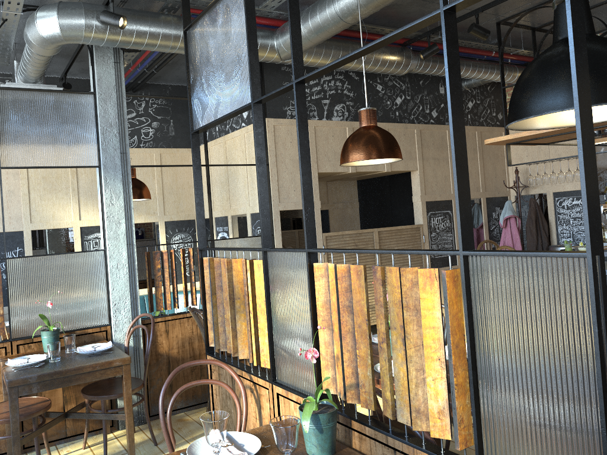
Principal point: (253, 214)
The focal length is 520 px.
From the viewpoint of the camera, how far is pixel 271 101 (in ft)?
16.3

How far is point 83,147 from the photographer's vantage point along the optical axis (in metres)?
4.13

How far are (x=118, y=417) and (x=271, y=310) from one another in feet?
5.76

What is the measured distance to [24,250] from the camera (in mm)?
5477

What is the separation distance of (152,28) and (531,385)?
3361 mm

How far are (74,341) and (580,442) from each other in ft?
10.7

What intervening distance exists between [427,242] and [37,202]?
428cm

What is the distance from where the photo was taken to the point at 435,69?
527 cm

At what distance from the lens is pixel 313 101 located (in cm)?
522

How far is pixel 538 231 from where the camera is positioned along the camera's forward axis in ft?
20.1

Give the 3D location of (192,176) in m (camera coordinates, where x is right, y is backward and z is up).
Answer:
(-0.76, -6.44, 0.46)

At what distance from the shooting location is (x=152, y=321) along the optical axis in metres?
3.85

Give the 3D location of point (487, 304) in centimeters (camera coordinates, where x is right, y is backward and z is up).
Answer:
(61, -136, -24)

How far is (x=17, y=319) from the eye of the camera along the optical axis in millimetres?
3841

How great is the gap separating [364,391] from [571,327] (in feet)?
2.64

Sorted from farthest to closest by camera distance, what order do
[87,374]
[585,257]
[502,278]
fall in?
[87,374], [502,278], [585,257]

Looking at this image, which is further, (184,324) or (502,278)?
(184,324)

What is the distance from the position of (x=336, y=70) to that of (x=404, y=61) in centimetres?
70

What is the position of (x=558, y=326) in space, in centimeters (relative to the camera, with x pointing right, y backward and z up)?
(70, -120, -26)

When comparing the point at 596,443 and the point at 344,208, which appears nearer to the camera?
the point at 596,443

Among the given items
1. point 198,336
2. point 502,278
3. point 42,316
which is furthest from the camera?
point 198,336

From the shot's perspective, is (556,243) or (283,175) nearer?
(283,175)

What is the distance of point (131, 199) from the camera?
4.23 meters
